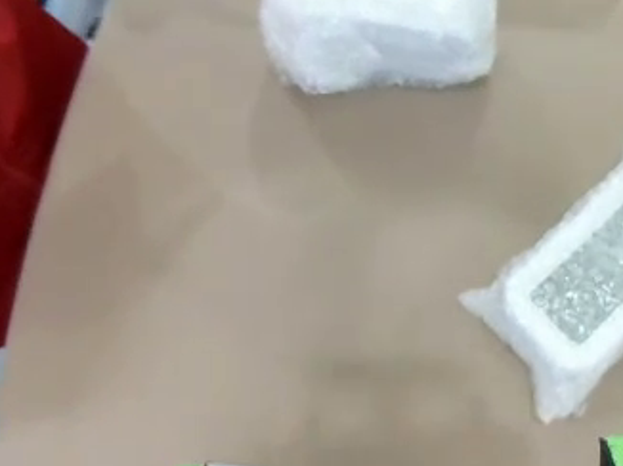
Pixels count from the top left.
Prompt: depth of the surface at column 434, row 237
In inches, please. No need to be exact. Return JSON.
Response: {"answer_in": 17}

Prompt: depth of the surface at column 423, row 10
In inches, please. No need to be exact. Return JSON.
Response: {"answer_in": 16}

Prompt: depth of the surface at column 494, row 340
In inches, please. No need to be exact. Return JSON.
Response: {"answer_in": 16}

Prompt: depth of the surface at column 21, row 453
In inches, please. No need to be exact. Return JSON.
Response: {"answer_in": 18}

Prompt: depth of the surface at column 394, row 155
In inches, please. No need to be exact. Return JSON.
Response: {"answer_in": 18}

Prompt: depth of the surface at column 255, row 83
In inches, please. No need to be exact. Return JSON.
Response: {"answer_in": 20}

